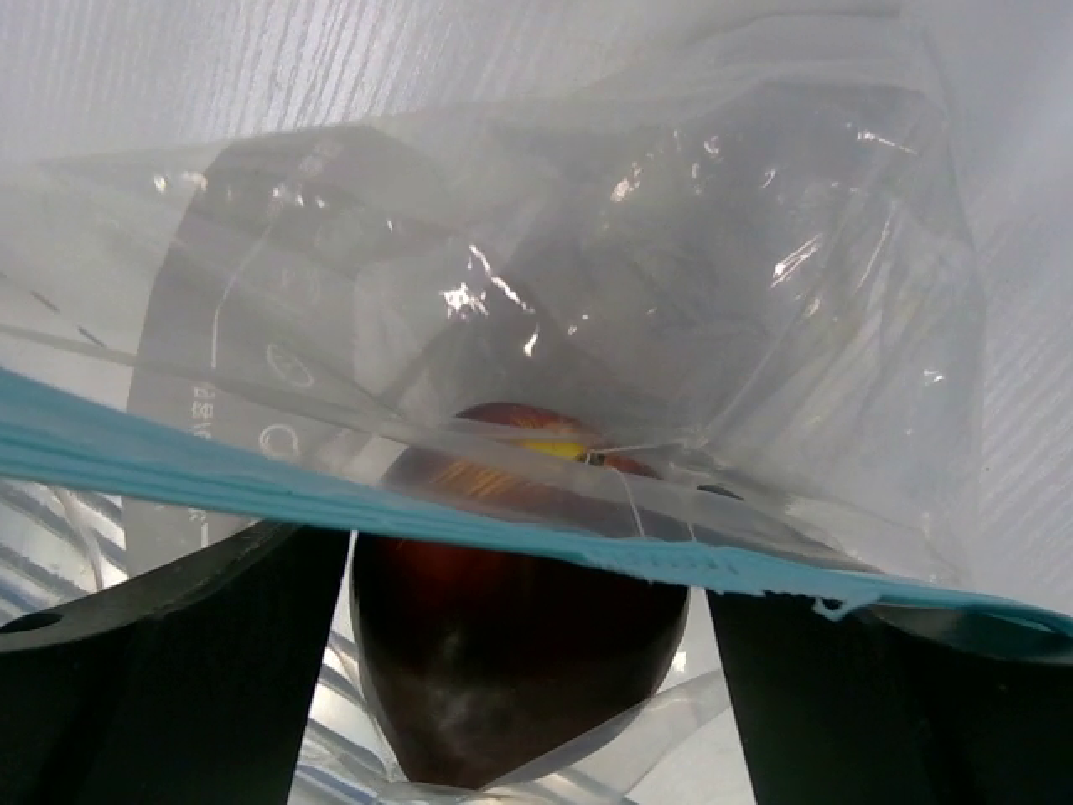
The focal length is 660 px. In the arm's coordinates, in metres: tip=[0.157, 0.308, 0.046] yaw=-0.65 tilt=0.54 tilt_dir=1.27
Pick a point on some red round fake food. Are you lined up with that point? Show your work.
Red round fake food: at (497, 654)
Spot straight below the gripper: (519, 497)
Gap right in the image ≈ 0.005 m, ignoring height (the point only appears left of the landing spot because of the viewpoint)
Gap up in the image ≈ -0.008 m
Image right, in the arm's axes = (cos(yaw), sin(yaw)) = (cos(-0.65), sin(-0.65)) = (0.796, -0.605)
Image up, in the arm's axes = (-sin(yaw), cos(yaw)) = (0.605, 0.796)
Move = gap right * image right + gap up * image up = 0.005 * (0.796, -0.605) + (-0.008) * (0.605, 0.796) = (-0.001, -0.009) m
Goal = tip + move = (0.157, 0.308) + (-0.001, -0.009) = (0.156, 0.299) m
Distance to move = sqrt((-0.001)^2 + (-0.009)^2) = 0.009 m
Lined up (within 0.02 m)? 0.009 < 0.02, so yes
